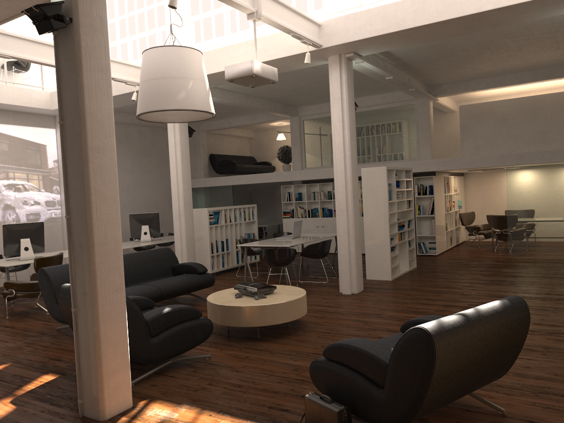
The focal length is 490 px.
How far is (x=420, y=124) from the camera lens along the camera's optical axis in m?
15.7

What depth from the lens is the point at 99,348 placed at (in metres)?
4.87

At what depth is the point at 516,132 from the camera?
1471cm

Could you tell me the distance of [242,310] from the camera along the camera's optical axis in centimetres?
719

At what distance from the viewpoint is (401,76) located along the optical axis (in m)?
13.2

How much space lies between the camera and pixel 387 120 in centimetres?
1641

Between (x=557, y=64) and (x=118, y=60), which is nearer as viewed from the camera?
(x=118, y=60)

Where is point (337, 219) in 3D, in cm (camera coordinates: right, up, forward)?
(118, -17, 1039)

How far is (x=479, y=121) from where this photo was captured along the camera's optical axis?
1525cm

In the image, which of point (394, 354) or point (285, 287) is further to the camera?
point (285, 287)

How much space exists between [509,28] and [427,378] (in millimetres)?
8877

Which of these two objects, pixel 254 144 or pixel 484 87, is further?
pixel 254 144

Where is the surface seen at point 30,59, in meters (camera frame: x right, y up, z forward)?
(-4.87, 2.94, 9.43)

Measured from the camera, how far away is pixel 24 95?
44.3ft

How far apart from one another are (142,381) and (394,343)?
308 centimetres

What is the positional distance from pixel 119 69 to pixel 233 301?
6.72m

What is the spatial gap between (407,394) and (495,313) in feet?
3.47

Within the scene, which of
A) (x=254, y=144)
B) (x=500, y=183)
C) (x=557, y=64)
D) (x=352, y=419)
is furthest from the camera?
(x=254, y=144)

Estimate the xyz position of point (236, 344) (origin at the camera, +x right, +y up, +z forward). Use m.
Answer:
(-0.68, -1.96, 7.21)

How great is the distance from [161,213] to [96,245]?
47.2ft

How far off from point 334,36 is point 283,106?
7.81 m

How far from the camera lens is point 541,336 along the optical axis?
22.3 ft

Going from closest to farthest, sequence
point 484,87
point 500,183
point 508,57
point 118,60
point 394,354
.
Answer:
point 394,354 → point 118,60 → point 508,57 → point 484,87 → point 500,183
